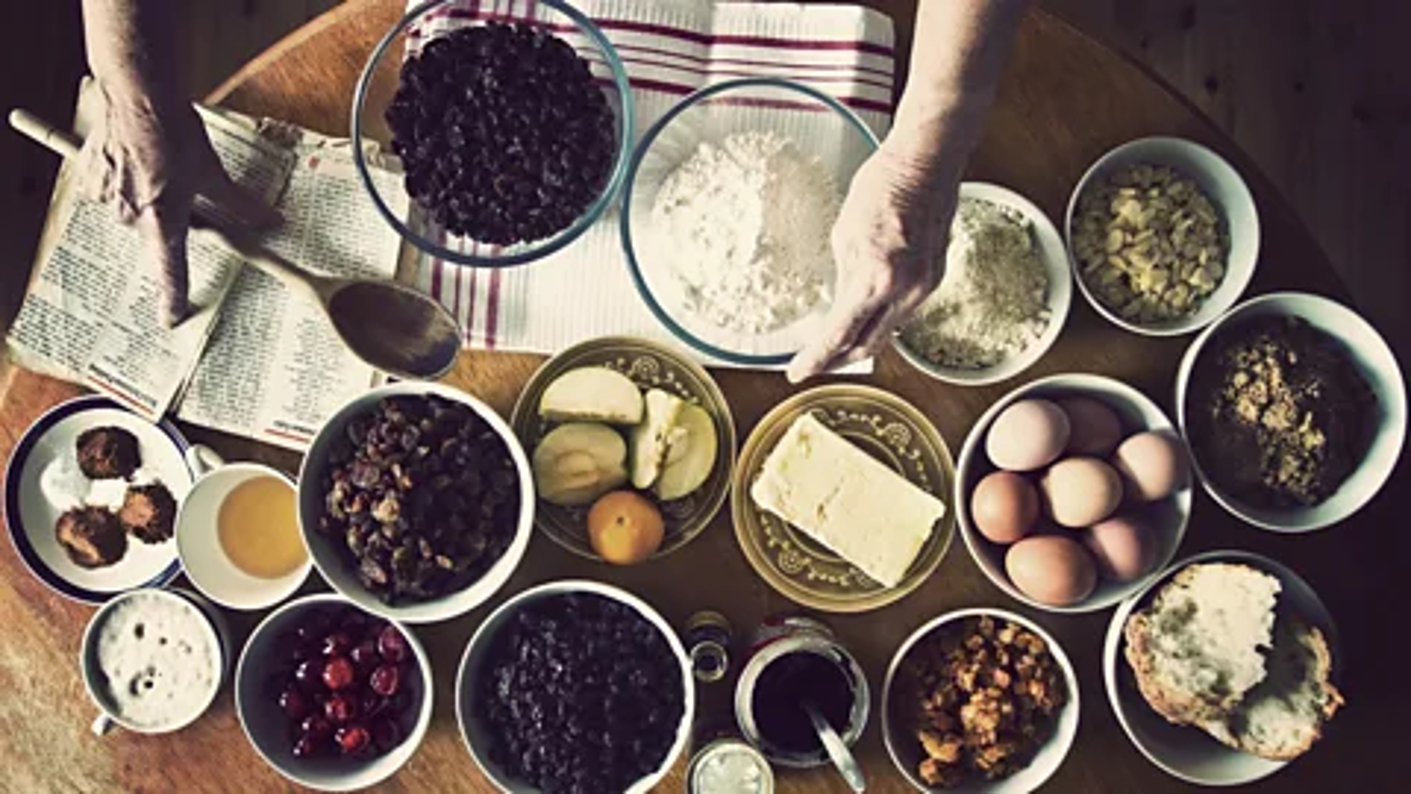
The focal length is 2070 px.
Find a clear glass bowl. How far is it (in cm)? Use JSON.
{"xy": [712, 127], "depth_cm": 138.6}
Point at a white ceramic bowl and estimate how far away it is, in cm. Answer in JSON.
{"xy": [345, 566], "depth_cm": 133.6}
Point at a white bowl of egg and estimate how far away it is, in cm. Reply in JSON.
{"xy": [1074, 492], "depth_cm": 132.0}
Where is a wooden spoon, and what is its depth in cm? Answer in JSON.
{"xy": [345, 304], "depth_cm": 137.6}
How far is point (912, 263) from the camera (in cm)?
126.6
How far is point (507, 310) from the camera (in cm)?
138.9
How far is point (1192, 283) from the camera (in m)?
1.37
